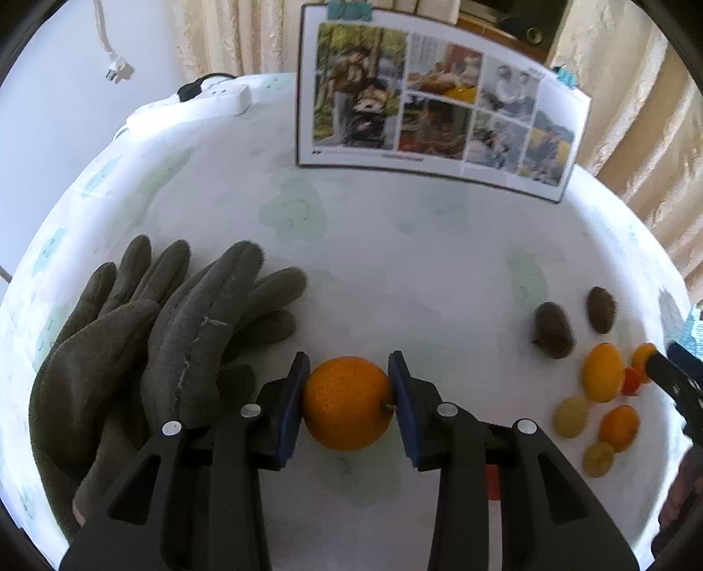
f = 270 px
The estimated distance from the surface at x=454, y=236 to the surface at x=322, y=285 is 4.1 inches.
From the viewpoint of this photo, the surface at x=529, y=134 is 7.3 inches away.
Measured in 3D, the distance from the surface at x=219, y=342 to the surface at x=422, y=298 is 4.6 inches.
The surface at x=454, y=236 has a depth from the camera of 7.4 inches.
